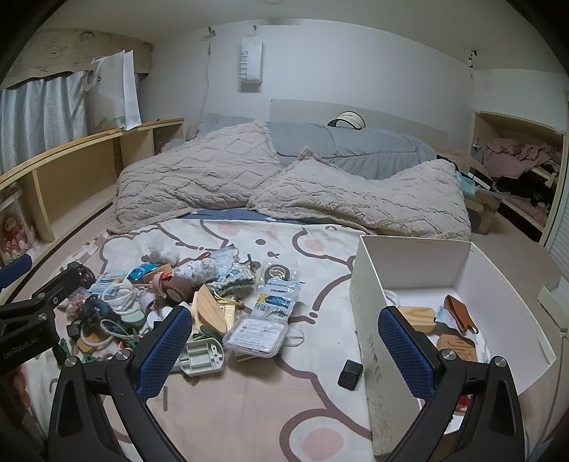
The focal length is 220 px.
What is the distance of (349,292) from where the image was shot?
386mm

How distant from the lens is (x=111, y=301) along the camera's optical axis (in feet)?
0.922

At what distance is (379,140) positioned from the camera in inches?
33.48

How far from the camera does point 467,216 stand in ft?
1.479

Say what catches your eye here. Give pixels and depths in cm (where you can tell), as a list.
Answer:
- wooden coaster (457, 346)
- small black block (350, 369): 23.3 cm
- open closet (515, 163)
- grey plastic tray (202, 355): 25.9 cm
- white box (391, 270): 36.8 cm

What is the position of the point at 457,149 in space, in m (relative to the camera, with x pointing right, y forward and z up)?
(1.093, 0.989, 0.608)

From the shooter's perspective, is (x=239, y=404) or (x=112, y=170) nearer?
(x=239, y=404)

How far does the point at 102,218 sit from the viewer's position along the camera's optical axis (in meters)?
0.595

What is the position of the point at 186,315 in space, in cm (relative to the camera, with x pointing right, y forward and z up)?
(-5.2, 10.1, -3.6)

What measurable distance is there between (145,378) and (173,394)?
0.227 m

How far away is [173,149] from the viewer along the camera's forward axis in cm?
75.0

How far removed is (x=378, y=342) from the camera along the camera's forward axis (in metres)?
0.218

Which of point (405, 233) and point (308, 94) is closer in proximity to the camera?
point (405, 233)

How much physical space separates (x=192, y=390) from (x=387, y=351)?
23.8 cm

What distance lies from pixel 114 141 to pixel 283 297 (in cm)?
123.3

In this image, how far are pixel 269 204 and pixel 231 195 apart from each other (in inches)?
5.91

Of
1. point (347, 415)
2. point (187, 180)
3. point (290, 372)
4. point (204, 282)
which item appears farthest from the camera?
point (187, 180)

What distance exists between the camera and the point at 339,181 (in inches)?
26.98
